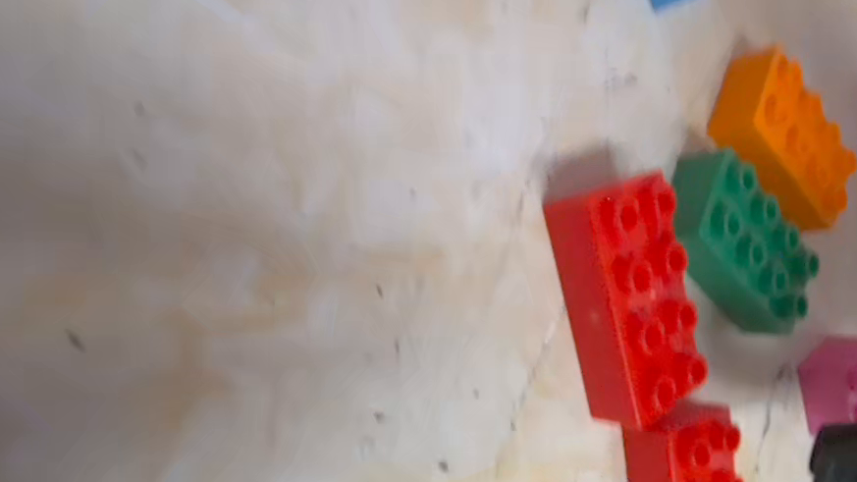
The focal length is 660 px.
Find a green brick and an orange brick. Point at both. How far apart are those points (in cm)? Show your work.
Green brick: pixel (753, 265), depth ≈ 21.3 cm
Orange brick: pixel (766, 122), depth ≈ 22.3 cm
Offset across the image ≈ 4.7 cm
Depth offset = 22.3 - 21.3 = 1.0 cm
Straight-line distance = √(offset across the image² + depth offset²) = √(4.7² + 1.0²) = 4.8 cm
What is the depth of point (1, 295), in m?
0.112
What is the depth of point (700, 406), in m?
0.213
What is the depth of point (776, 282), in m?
0.226
